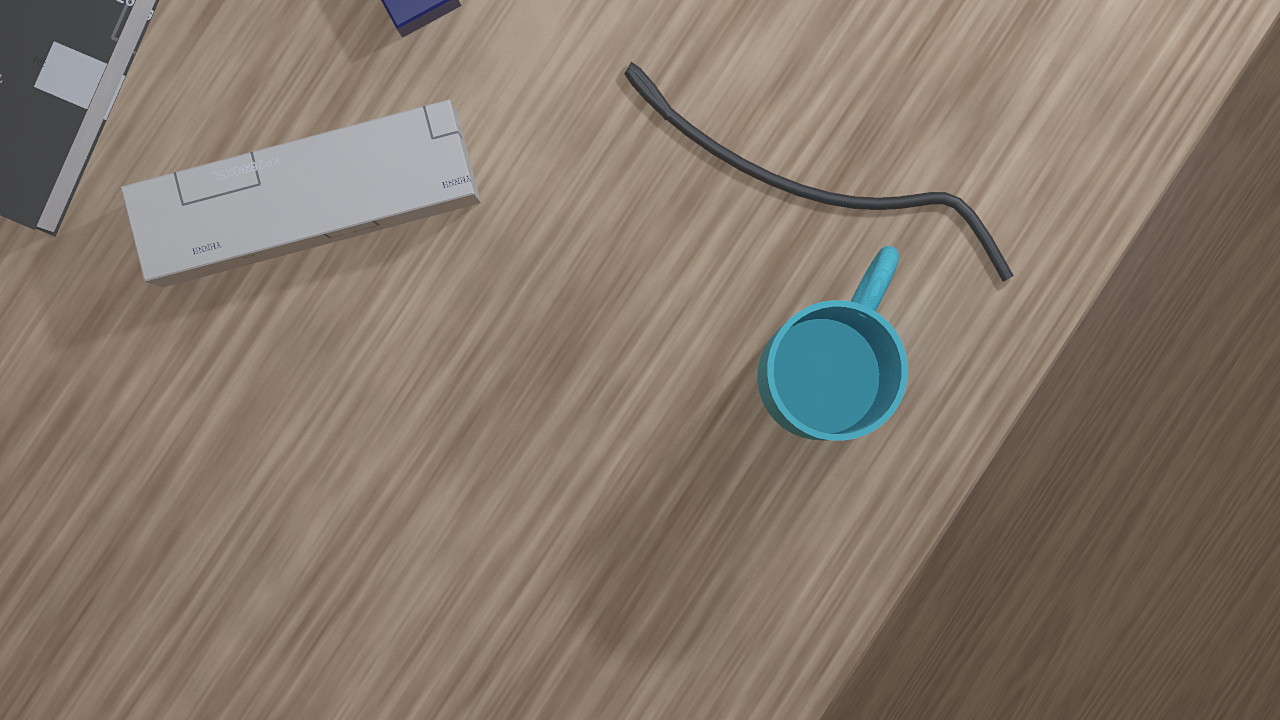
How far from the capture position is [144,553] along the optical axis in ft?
3.111

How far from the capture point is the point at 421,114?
36.18 inches

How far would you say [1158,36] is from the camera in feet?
3.125

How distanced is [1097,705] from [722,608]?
79.4cm

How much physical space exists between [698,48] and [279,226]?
0.236 metres

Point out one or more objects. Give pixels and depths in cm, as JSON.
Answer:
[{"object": "mug", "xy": [837, 363], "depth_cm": 94.3}]

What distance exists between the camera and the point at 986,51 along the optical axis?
37.53 inches

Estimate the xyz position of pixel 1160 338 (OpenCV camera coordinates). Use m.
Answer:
(0.468, -0.019, 1.638)

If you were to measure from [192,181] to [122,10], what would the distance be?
96 mm

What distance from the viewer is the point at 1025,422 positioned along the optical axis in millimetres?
1636

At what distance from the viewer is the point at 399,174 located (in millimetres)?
918

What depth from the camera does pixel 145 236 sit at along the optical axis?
0.918 m

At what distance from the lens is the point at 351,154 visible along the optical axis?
3.013ft

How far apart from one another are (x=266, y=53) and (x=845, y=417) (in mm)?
359

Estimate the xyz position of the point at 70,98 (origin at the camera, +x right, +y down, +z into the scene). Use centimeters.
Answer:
(-29.0, -13.3, 92.6)
